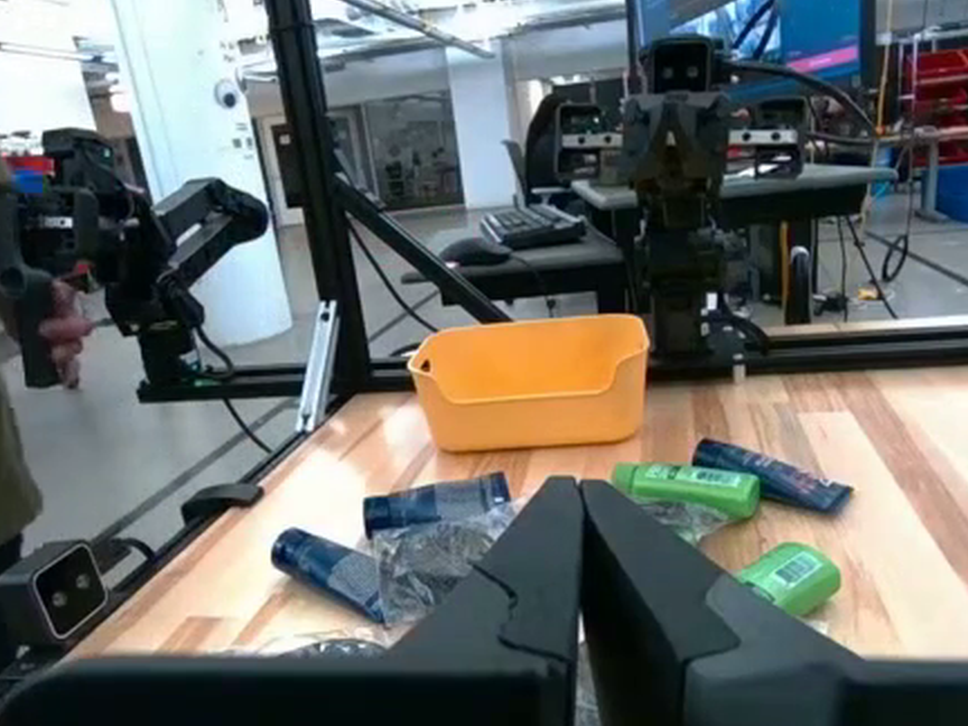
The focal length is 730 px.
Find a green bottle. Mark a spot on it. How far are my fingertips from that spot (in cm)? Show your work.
Where the fingertips would meet: pixel (583, 514), depth ≈ 10.9 cm
Green bottle: pixel (724, 491), depth ≈ 46.9 cm
Forward = object depth − fingertip depth = 46.9 − 10.9 = 36.0 cm
Right of the fingertips ≈ 12.6 cm
Down from the fingertips ≈ 4.7 cm
Total distance = √(forward² + right² + down²) = √(36.0² + 12.6² + 4.7²) = 38.4 cm
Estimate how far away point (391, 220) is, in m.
0.781
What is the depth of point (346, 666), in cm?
3.6
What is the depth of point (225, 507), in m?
0.580
